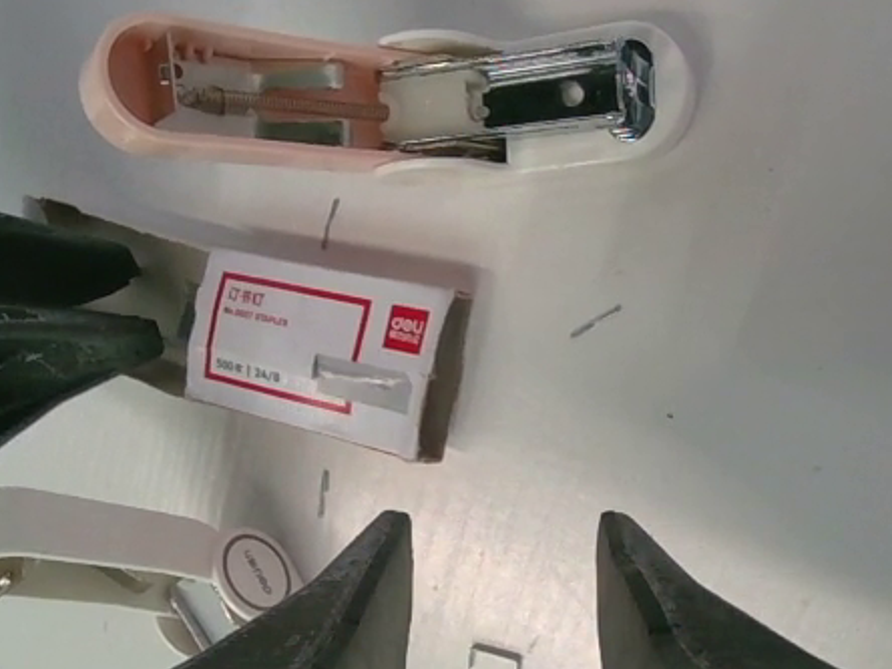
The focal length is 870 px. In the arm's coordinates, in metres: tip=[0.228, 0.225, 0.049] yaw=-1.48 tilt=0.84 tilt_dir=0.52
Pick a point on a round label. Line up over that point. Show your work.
Round label: pixel (254, 569)
Where the gripper would land: (590, 479)
Offset right in the image ~ -0.083 m
Offset up in the image ~ -0.028 m
Image right, in the arm's axes = (cos(yaw), sin(yaw)) = (cos(-1.48), sin(-1.48)) = (0.091, -0.996)
Image up, in the arm's axes = (-sin(yaw), cos(yaw)) = (0.996, 0.091)
Move = offset right * image right + offset up * image up = -0.083 * (0.091, -0.996) + (-0.028) * (0.996, 0.091) = (-0.035, 0.080) m
Target = tip + move = (0.228, 0.225) + (-0.035, 0.080) = (0.193, 0.305) m
Length of the move = sqrt((-0.035)**2 + 0.080**2) = 0.087 m
Lined up before the move (within 0.02 m)? 0.087 >= 0.02, so no
